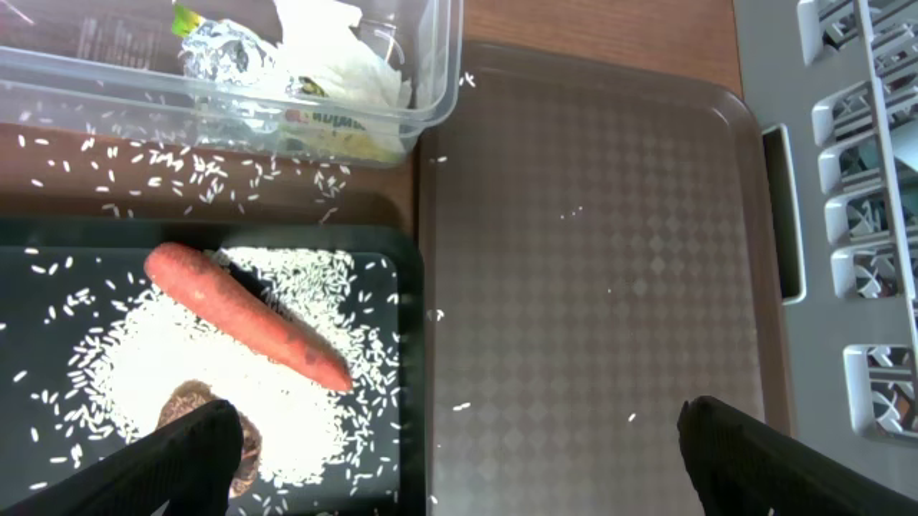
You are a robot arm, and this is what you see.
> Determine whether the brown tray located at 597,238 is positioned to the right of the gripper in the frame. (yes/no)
Yes
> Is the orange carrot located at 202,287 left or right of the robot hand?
Left
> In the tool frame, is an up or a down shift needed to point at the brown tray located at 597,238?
Down
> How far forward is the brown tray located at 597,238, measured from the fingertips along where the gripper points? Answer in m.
Approx. 0.256 meters
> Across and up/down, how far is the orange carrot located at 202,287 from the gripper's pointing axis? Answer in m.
0.142 meters to the left, 0.054 meters down
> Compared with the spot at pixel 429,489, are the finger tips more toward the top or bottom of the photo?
Top
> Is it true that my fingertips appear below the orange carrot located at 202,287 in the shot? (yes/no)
Yes
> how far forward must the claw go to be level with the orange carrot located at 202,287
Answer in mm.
Approx. 150 millimeters
